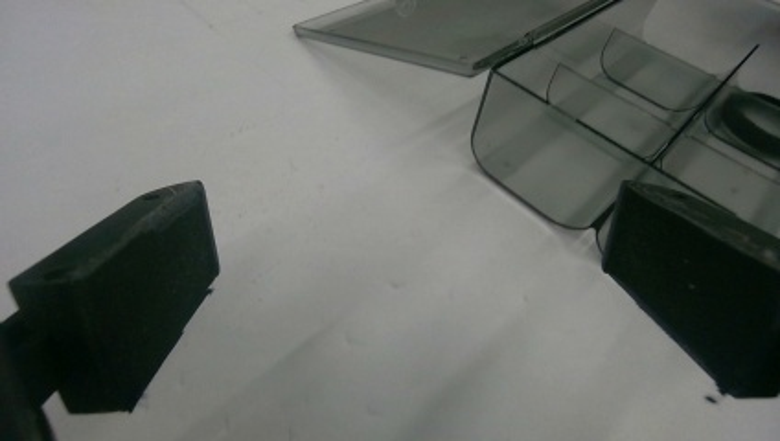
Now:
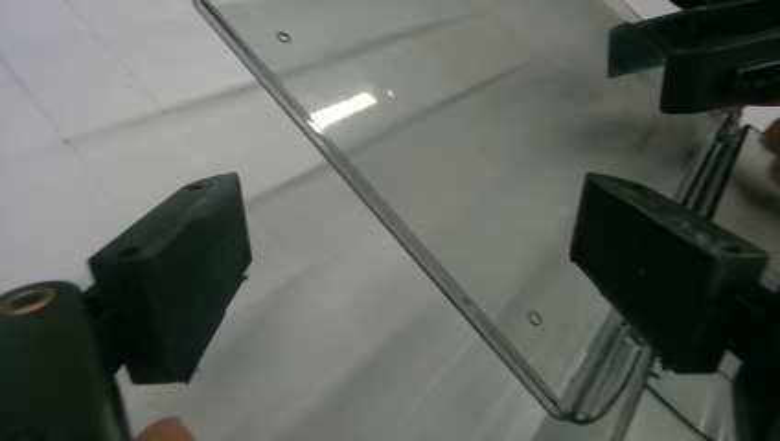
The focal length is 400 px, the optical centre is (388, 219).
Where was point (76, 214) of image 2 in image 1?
[217, 52]
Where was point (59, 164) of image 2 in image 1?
[205, 33]
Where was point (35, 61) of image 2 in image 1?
out of view
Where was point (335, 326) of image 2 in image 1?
[362, 98]
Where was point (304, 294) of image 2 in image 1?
[343, 85]
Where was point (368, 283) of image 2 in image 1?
[383, 82]
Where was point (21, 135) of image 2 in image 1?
[185, 22]
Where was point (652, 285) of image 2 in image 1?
on the gripper
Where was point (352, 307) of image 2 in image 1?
[373, 92]
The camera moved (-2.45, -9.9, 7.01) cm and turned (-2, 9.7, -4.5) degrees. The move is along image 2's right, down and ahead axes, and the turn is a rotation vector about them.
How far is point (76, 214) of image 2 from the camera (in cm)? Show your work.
Same point in image 1: (217, 52)
Lens distortion: small
Without the rotation = (217, 52) rotated by (2, -9.7, 4.5) degrees = (142, 2)
Shift in y = 2 - 214 = -212 px
Pixels from centre = 2 - 219 = -217 px
Depth = (focal length * move down - pixels from centre * move ahead) / shift = (400 * (-9.9) - (-217) * 7.01) / (-212) = (-3960 - (-1521.17)) / (-212) = -2438.83 / (-212) = 11.5 cm
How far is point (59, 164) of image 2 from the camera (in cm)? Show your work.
Same point in image 1: (205, 33)
Lens distortion: small
Without the rotation = (205, 33) rotated by (2, -9.7, 4.5) degrees = (129, -22)
Shift in y = -22 - 164 = -186 px
Pixels from centre = -22 - 219 = -241 px
Depth = (focal length * move down - pixels from centre * move ahead) / shift = (400 * (-9.9) - (-241) * 7.01) / (-186) = (-3960 - (-1689.41)) / (-186) = -2270.59 / (-186) = 12.2 cm
